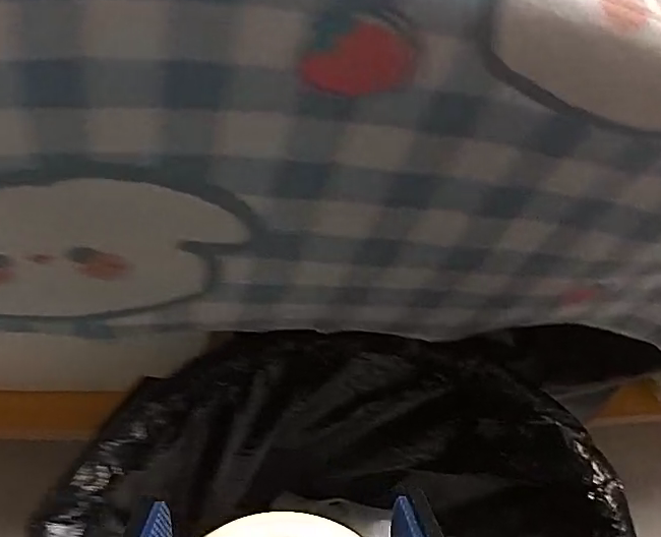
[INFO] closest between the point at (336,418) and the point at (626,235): The point at (626,235).
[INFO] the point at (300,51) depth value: 4.9 in.
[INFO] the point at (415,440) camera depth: 13.1 in.
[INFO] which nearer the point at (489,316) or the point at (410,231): The point at (410,231).
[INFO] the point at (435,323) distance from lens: 9.6 in.
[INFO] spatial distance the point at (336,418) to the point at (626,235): 7.5 in.
